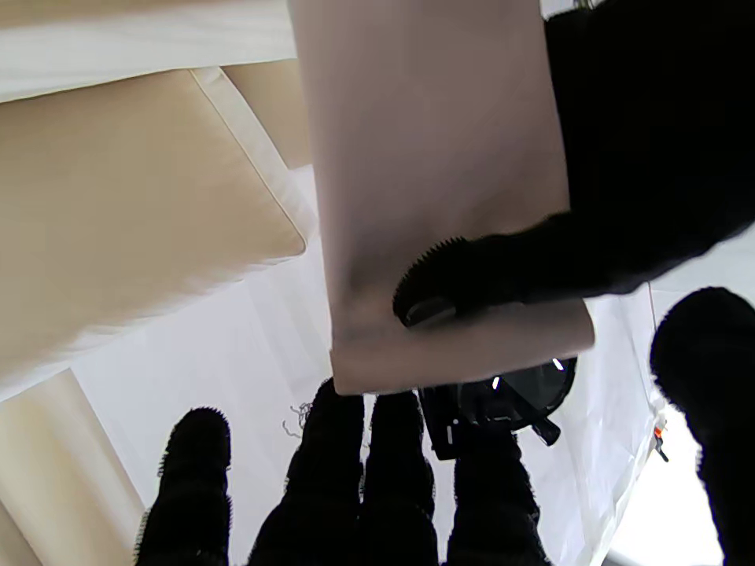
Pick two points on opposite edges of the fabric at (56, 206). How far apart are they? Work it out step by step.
Physical size ~ 20.1 cm
Endpoints: (5, 104), (119, 331)
Apparent size = sqrt((119 - 5)**2 + (331 - 104)**2) = 254 px
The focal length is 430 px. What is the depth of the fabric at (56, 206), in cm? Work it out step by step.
Distance from the camera = focal length * physical size / apparent size = 430 * 20.1 / 254 = 34.0 cm
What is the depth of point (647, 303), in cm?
107.9
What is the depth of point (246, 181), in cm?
45.1
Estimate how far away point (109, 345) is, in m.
0.388
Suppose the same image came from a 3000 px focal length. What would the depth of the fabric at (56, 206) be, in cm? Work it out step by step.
Distance from the camera = focal length * physical size / apparent size = 3000 * 20.1 / 254 = 237.4 cm
